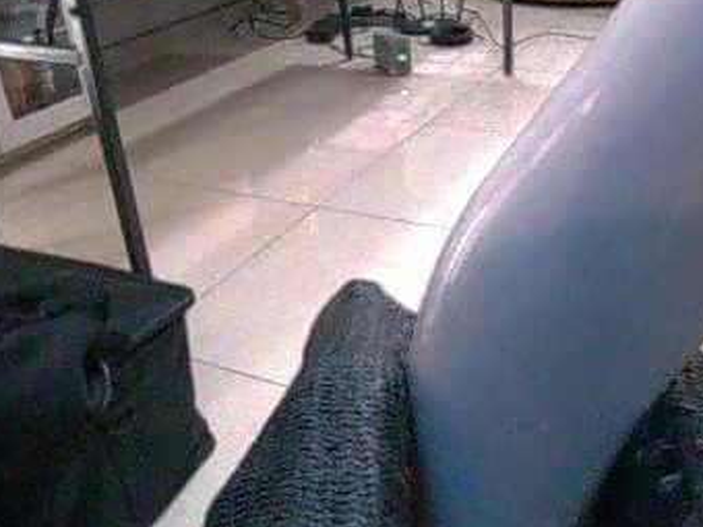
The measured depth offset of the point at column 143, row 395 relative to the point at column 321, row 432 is 85.8 centimeters.
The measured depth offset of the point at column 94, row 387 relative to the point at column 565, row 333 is 76.7 centimeters.
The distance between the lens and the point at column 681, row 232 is 6.0 centimeters.
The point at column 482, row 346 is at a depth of 6.8 centimeters.
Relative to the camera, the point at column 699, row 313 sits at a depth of 6.3 centimeters.
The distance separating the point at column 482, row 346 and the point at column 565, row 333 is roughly 0.7 centimeters.
